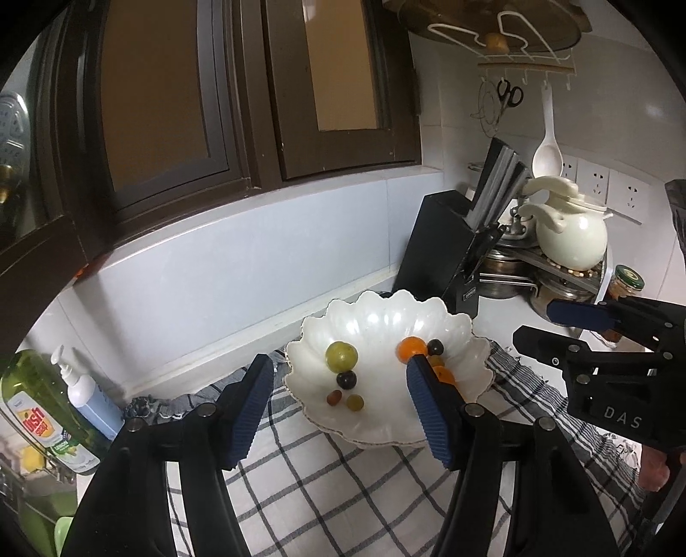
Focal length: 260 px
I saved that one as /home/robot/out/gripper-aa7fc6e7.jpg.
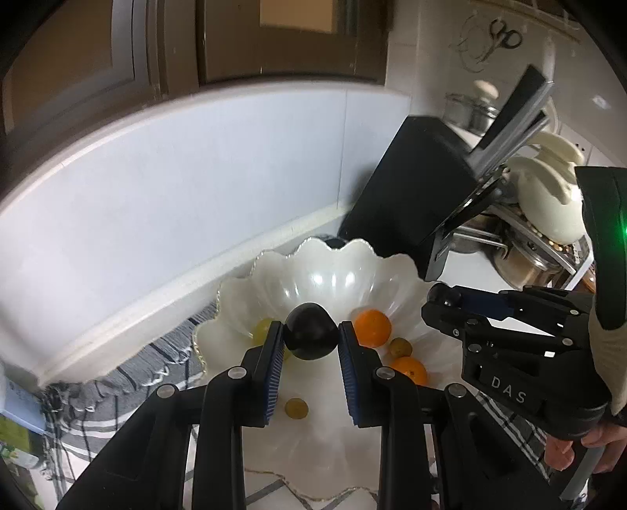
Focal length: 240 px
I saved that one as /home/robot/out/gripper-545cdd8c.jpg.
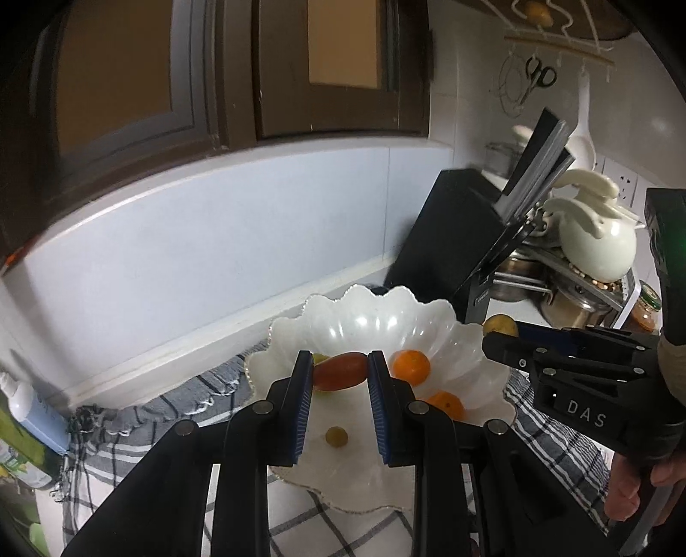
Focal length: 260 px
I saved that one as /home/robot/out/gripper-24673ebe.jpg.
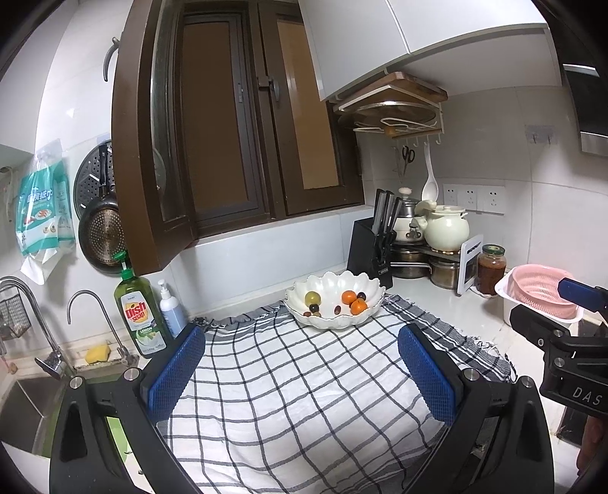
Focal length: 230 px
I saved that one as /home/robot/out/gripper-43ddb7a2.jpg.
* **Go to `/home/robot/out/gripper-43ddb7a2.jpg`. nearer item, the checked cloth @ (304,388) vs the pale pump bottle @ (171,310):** The checked cloth.
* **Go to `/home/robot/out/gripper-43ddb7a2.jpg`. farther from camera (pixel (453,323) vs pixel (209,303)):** Pixel (209,303).
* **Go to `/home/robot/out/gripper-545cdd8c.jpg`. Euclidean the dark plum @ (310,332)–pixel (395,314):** 202 millimetres.
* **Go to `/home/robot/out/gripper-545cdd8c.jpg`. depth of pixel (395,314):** 284 millimetres.
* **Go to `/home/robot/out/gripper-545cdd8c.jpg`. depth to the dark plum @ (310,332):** 114 millimetres.
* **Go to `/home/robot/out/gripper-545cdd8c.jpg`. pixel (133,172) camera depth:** 164 millimetres.
